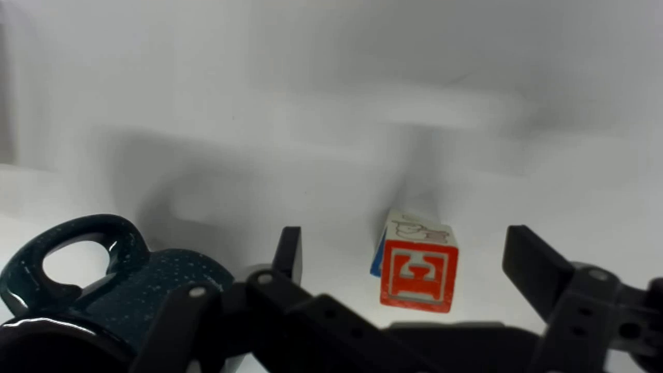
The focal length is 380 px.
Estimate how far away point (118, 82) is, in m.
0.230
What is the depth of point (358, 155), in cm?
21.2
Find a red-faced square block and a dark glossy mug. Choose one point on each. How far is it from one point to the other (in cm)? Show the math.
Red-faced square block: pixel (420, 264), depth: about 15.6 cm
Dark glossy mug: pixel (76, 329), depth: about 15.7 cm
Gap in the image plane: about 14.4 cm
Depth gap = 15.7 - 15.6 = 0.1 cm
Total distance = sqrt(gap in the image plane^2 + depth gap^2) = sqrt(14.4^2 + 0.1^2) = 14.4 cm
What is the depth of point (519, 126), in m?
0.193
